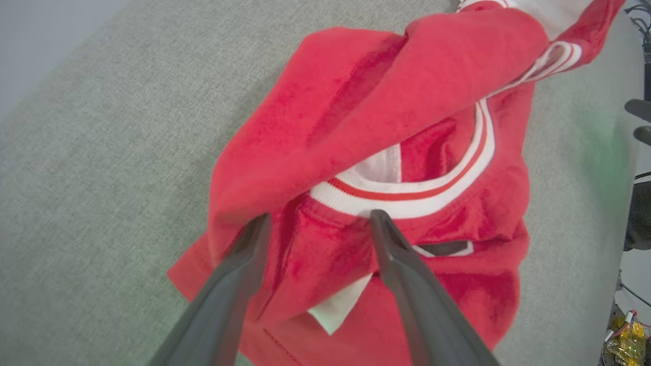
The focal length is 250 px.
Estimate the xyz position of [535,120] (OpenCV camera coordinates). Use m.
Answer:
(0.194, -0.051, 0.223)

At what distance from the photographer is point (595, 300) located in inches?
8.27

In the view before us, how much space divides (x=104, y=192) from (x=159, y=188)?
0.107 ft

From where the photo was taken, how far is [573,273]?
0.675ft

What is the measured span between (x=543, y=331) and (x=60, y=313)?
0.326 metres

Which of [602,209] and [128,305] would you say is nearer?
[128,305]

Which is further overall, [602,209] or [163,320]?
[602,209]

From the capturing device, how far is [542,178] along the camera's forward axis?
21.4 centimetres

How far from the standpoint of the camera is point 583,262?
0.211 metres

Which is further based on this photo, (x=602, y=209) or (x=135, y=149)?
(x=602, y=209)

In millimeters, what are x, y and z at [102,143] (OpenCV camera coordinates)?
(-144, -22, 158)

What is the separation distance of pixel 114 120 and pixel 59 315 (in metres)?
0.120

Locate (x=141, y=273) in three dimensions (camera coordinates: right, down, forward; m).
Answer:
(-0.104, 0.055, 0.139)

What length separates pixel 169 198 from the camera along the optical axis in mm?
154

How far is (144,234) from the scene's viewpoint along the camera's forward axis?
14.6 centimetres

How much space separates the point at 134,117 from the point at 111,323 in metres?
0.126

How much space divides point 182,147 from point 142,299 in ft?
0.303

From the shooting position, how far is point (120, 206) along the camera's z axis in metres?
0.148

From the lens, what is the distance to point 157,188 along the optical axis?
15.4cm

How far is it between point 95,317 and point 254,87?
0.167 meters

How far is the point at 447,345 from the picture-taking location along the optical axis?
0.182ft
